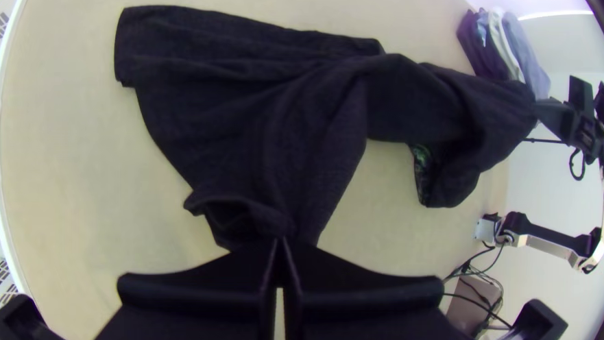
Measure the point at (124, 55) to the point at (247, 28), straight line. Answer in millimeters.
Approx. 132 mm
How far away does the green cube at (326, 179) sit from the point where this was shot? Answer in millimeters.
I can't spot any green cube.
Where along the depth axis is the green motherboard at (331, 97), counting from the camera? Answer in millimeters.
I don't see the green motherboard anywhere in the frame.
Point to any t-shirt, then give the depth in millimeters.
(240, 119), 209 mm
